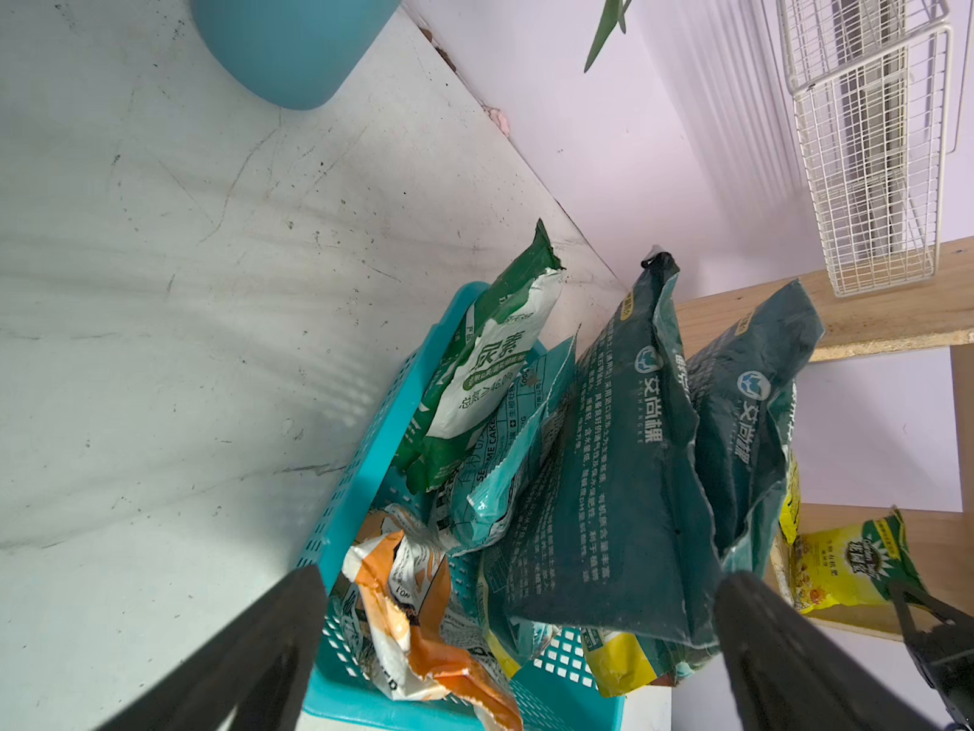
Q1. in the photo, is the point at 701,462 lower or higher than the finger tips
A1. In the photo, the point at 701,462 appears higher than the finger tips.

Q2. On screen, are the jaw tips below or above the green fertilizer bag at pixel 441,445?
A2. The jaw tips appear below the green fertilizer bag at pixel 441,445 in the image.

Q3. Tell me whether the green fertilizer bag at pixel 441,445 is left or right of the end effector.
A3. Left, I think.

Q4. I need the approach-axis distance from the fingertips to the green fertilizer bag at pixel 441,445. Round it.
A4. Something like 6in.

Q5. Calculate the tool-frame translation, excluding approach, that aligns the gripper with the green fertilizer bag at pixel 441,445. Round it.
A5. Go 2in to the left and 3in down.

